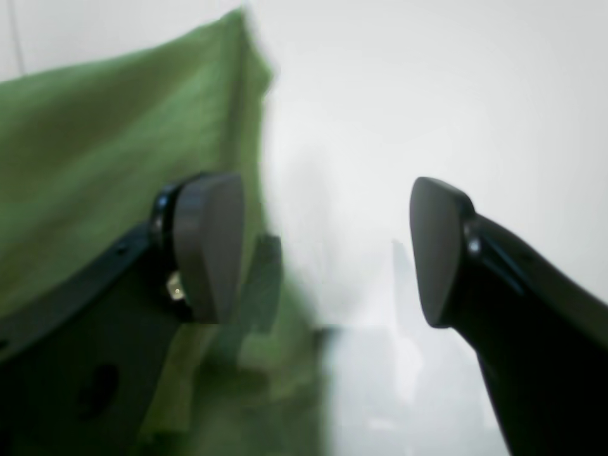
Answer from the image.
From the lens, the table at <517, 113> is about 188 mm away.
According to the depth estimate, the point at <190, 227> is 81 mm from the camera.
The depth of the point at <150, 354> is 80 mm.
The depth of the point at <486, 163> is 185 mm.
